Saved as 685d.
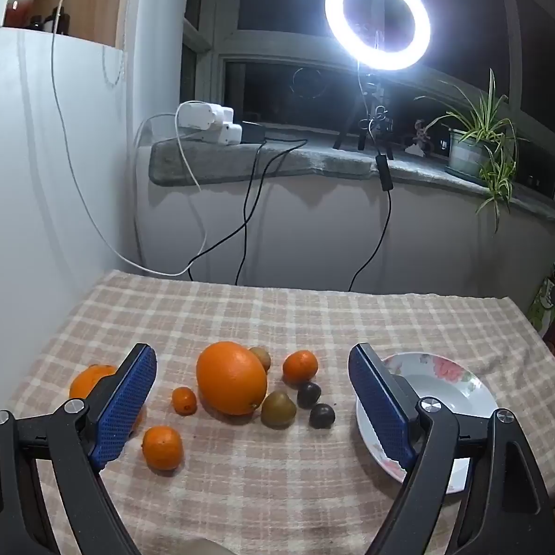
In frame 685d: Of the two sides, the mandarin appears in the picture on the left.
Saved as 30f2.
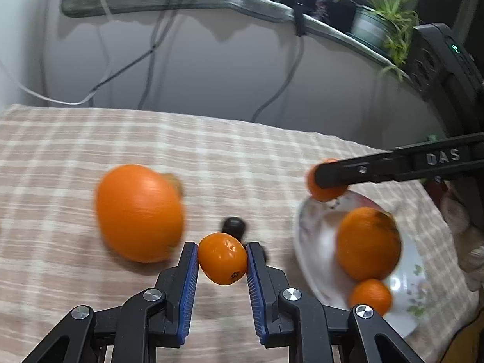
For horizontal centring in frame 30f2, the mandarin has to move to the left.
